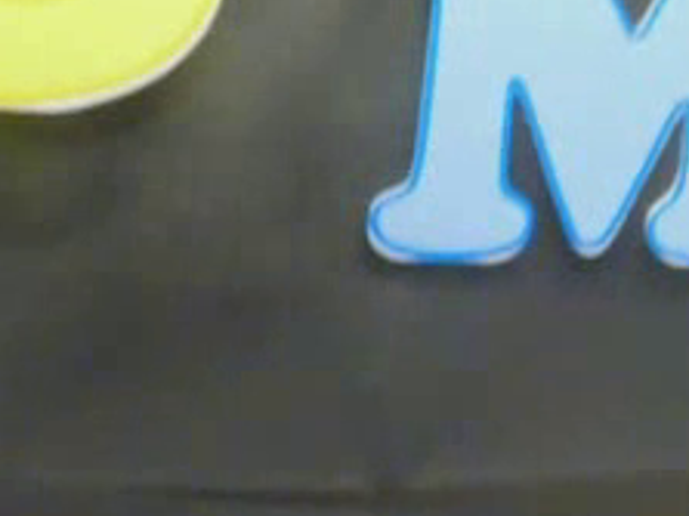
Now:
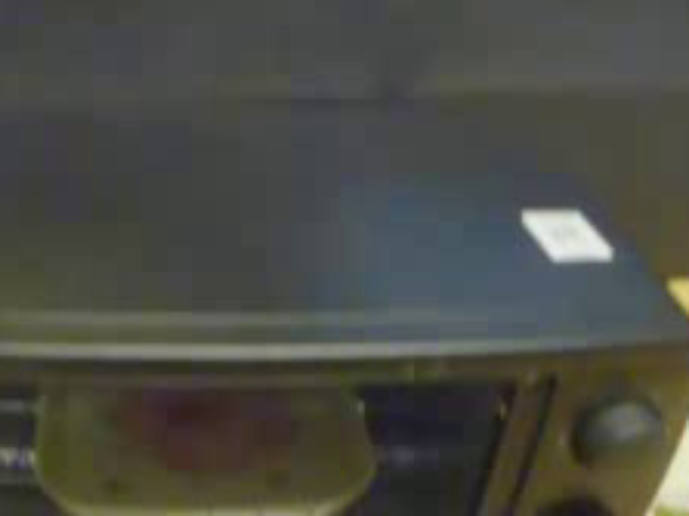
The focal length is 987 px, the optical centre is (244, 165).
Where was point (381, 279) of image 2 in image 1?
out of view
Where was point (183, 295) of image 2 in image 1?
out of view
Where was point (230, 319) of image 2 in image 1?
out of view
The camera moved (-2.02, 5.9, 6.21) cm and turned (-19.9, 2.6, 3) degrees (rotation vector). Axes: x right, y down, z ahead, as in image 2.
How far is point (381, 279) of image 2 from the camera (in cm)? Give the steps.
In image 1: out of view, so can't triangulate
Depth ≈ 38.5 cm
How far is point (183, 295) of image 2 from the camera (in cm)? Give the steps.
In image 1: out of view, so can't triangulate
Depth ≈ 36.8 cm
